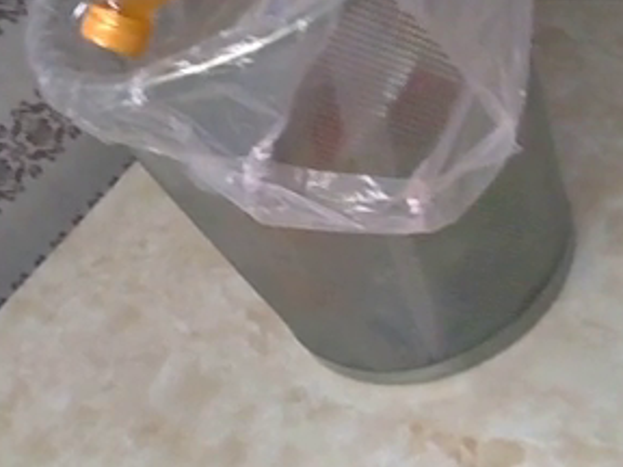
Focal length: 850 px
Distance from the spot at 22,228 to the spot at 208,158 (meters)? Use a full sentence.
The 3D distance between the spot at 208,158 and the spot at 22,228 comes to 0.565 m.
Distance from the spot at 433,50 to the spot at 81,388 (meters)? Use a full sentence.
The 3D distance between the spot at 81,388 and the spot at 433,50 comes to 0.448 m.
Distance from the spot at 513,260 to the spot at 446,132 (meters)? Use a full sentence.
The 3D distance between the spot at 446,132 and the spot at 513,260 comes to 0.143 m.
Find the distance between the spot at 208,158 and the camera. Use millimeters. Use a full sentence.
Relative to the camera, the spot at 208,158 sits at a depth of 384 mm.
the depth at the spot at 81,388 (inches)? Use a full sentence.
From the lens, the spot at 81,388 is about 26.9 in away.
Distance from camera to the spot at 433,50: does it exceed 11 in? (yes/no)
yes
